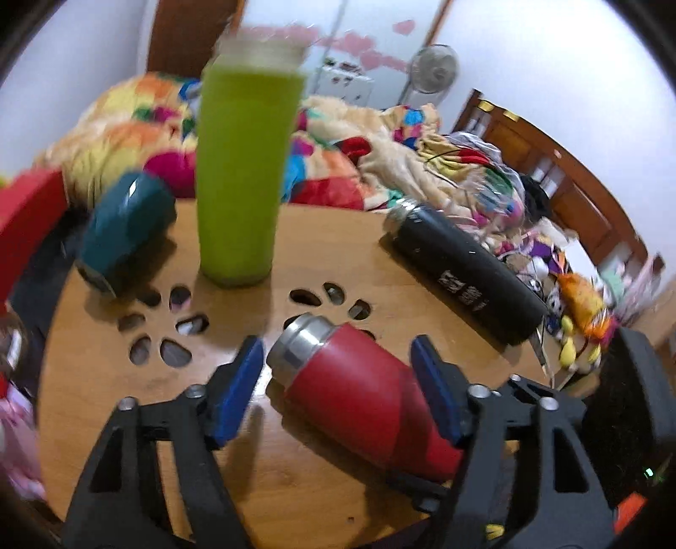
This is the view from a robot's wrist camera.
Okay, how far behind the point at (440, 394) does the point at (424, 102) sit? [centimetres] A rough figure will do.
Answer: 166 cm
Okay, how far behind the point at (173, 328) does the point at (302, 261) sit? [centimetres] A rough figure will do.
Answer: 9 cm
Okay, how far behind the point at (400, 340) does the point at (363, 229) sit? [centimetres] A rough figure will do.
Answer: 10 cm
Let me know the depth of the point at (186, 382). [centimetres] A rough figure will do.
Answer: 14 cm
Q: distance between the point at (440, 394) and the point at (400, 340)? [centimetres] A rough figure will do.
Answer: 14 cm
